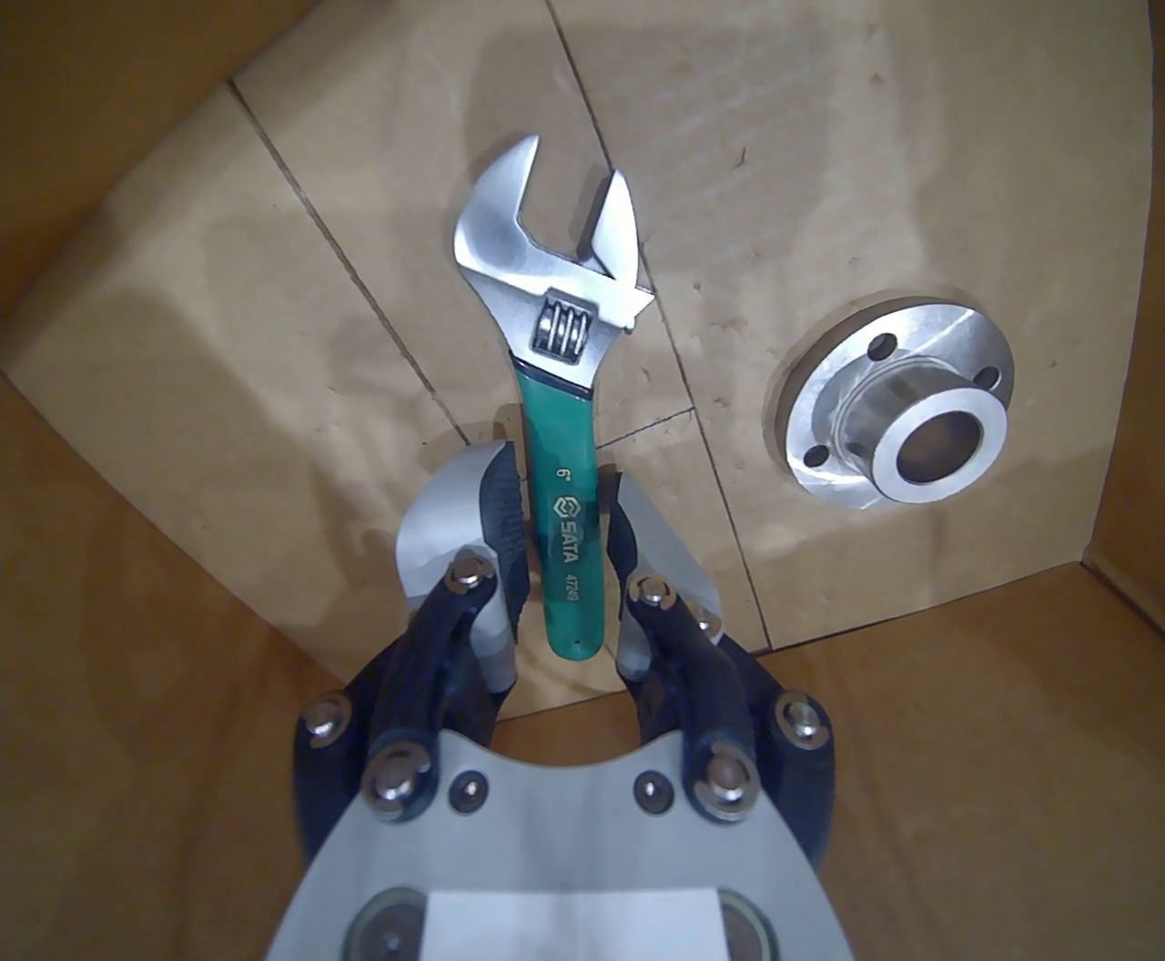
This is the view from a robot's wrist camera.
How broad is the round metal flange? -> 0.062 meters.
